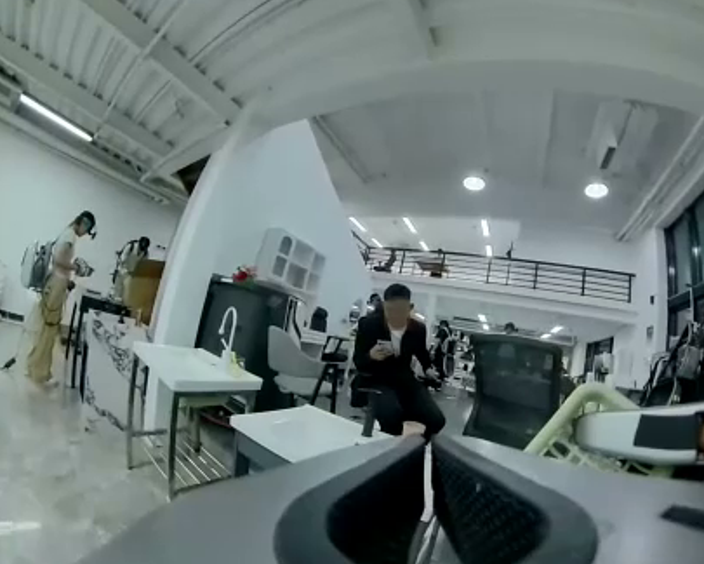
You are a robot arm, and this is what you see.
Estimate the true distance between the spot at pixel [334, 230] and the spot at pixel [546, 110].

4.96m

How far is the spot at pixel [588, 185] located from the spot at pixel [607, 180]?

0.76m

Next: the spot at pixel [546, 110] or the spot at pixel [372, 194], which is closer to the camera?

the spot at pixel [546, 110]

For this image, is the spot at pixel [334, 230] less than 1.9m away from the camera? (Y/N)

N

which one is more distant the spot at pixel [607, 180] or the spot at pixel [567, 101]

the spot at pixel [607, 180]

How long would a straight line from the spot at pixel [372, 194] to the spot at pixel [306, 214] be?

5.17m

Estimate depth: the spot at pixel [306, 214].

4.16m

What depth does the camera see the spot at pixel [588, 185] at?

4.25m

